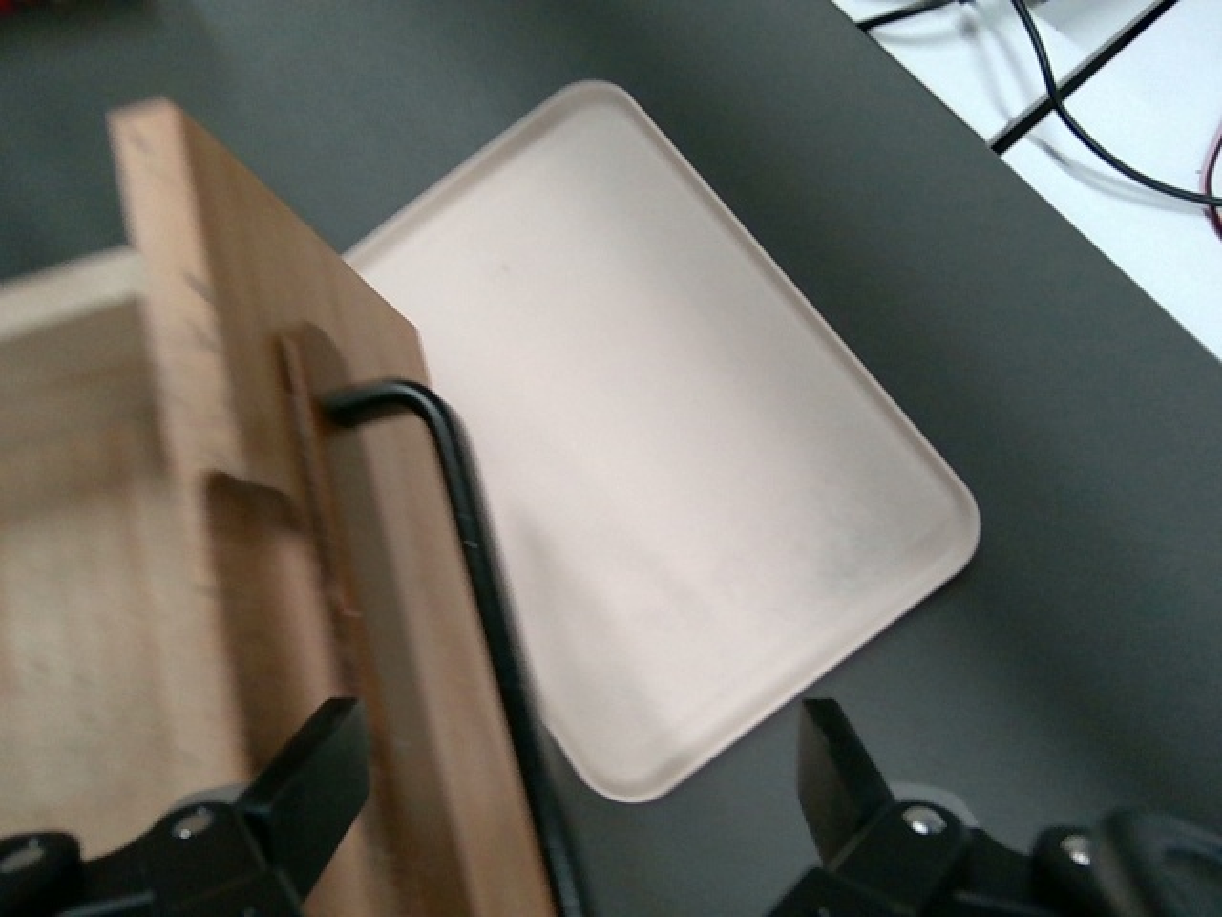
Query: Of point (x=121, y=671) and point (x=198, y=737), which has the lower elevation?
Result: Point (x=121, y=671).
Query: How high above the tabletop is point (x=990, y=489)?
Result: Approx. 0.000 metres.
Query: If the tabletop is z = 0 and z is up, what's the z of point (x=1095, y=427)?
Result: Approx. 0.000 metres.
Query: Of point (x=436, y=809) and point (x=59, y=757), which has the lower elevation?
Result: Point (x=59, y=757).
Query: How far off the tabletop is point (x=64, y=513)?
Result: Approx. 0.190 metres.
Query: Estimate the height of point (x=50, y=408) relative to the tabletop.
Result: Approx. 0.209 metres.
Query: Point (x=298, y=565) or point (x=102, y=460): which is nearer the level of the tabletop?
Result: Point (x=102, y=460).
